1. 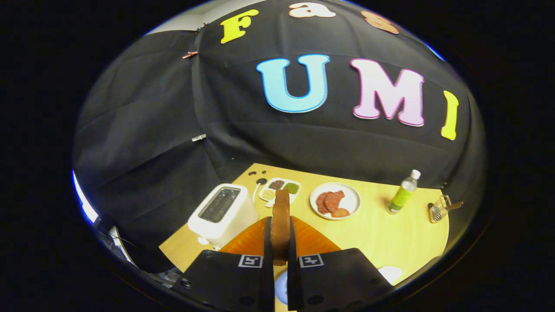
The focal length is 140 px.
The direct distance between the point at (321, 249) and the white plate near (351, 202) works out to 0.498 metres.
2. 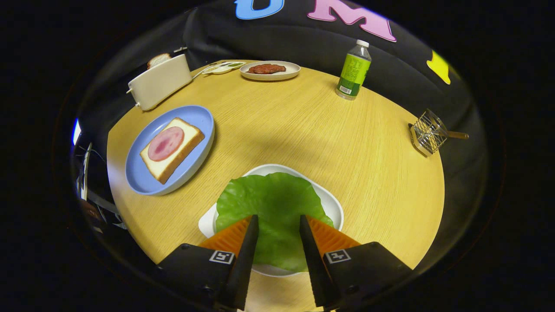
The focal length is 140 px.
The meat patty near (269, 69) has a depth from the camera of 0.372 metres.
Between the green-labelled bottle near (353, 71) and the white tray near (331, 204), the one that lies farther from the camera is the green-labelled bottle.
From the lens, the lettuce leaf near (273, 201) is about 0.155 metres away.
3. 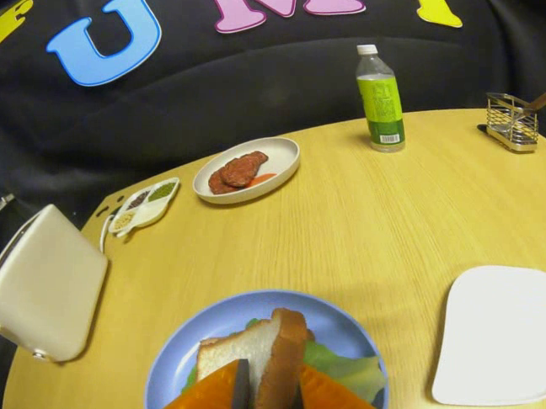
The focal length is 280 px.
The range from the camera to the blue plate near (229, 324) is 0.229 metres.
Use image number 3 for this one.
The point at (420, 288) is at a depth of 0.218 metres.
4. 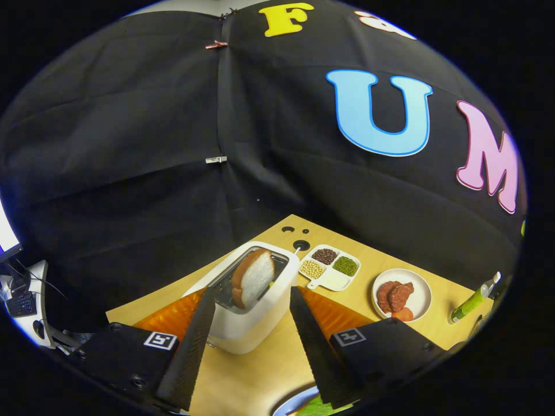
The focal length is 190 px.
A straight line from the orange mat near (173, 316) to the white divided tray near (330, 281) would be 0.428 metres long.
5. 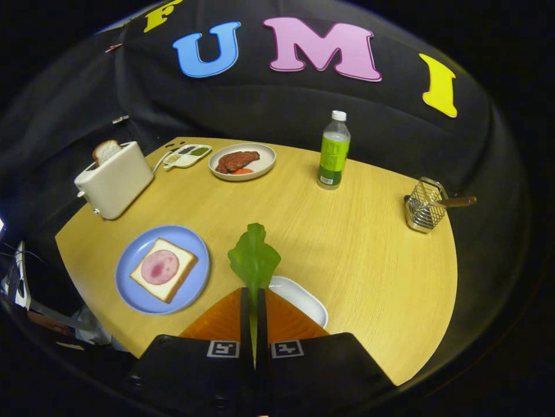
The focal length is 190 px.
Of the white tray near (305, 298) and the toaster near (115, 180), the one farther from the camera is the toaster.
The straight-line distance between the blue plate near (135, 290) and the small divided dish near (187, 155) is 0.549 metres.
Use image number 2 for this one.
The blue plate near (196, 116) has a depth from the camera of 0.232 metres.
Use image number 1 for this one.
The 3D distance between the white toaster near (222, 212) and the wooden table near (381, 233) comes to 0.508 metres.
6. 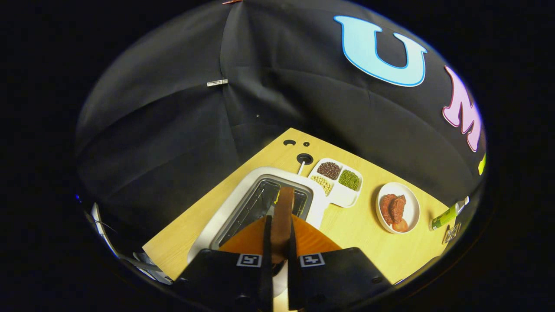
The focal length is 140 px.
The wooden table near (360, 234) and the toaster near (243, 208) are 0.300 metres apart.
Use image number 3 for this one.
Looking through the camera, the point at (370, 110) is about 0.409 metres away.
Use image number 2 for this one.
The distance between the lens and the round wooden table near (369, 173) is 0.195 metres.
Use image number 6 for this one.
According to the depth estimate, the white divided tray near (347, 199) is 0.336 metres from the camera.
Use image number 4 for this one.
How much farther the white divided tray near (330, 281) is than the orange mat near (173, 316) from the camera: 0.352 metres.
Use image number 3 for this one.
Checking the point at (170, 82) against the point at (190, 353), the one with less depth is the point at (190, 353).
